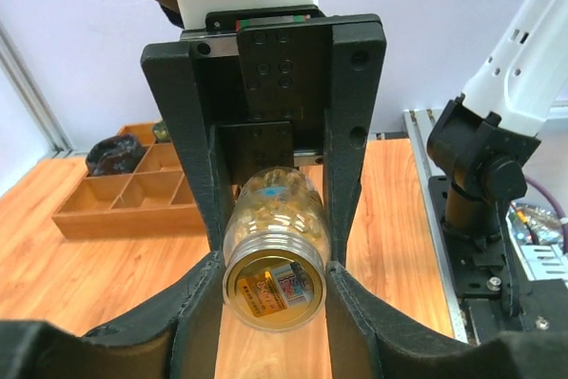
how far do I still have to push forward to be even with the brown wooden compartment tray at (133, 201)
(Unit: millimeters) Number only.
283
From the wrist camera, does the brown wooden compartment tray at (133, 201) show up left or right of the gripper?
left
